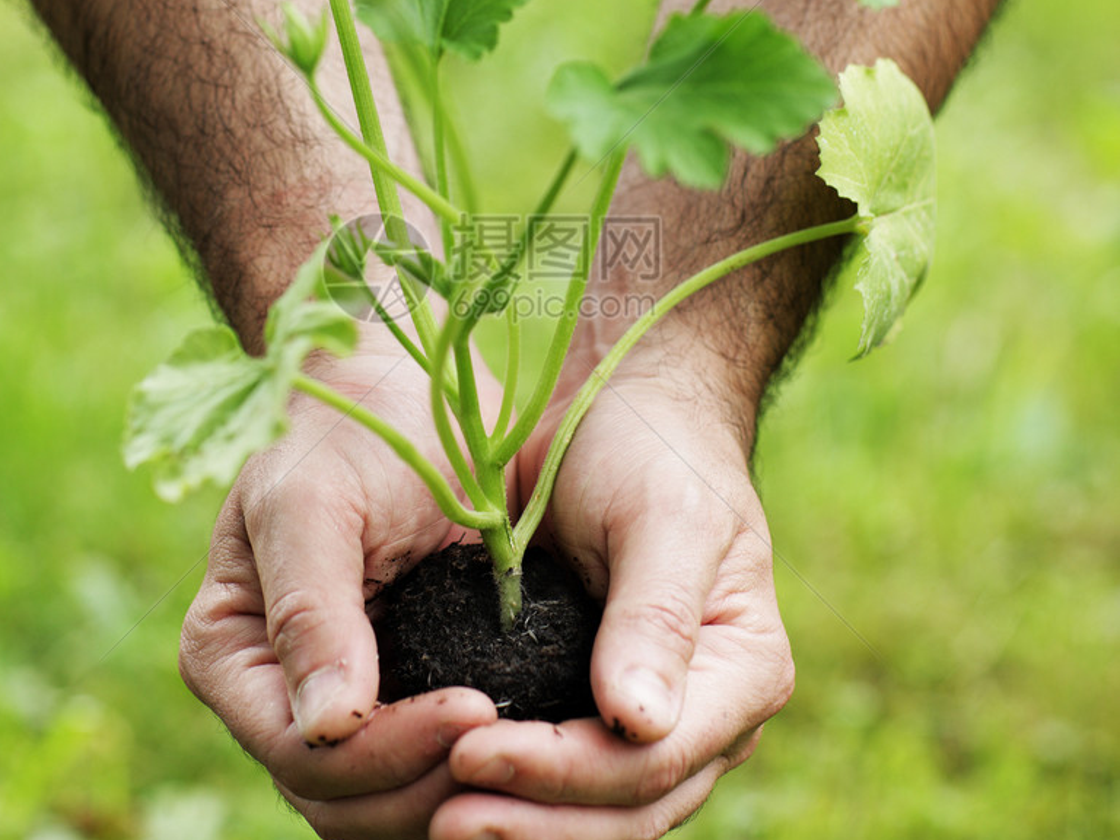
depth at the clump of dark soil: 0.532 meters
